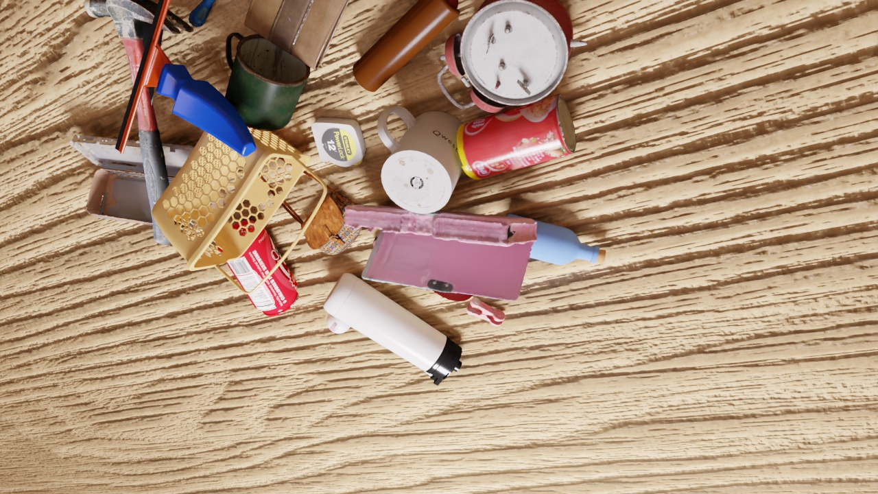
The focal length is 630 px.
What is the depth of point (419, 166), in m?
0.694
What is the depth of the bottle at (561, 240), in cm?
79.5
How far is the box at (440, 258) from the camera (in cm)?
78.1
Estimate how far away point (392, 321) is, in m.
0.945
